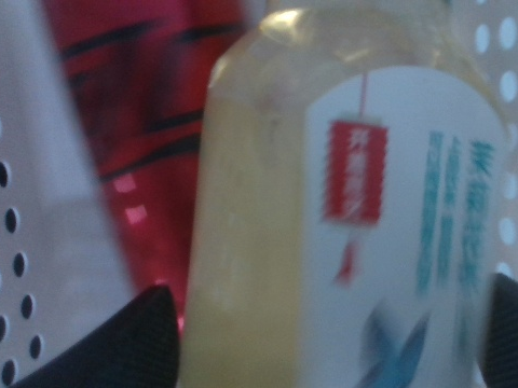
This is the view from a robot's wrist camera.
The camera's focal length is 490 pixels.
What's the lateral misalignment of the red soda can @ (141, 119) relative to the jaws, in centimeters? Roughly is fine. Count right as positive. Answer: -7
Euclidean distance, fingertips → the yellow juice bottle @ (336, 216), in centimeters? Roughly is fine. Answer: 4
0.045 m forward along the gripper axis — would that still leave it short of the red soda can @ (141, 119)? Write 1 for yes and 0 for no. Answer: 1
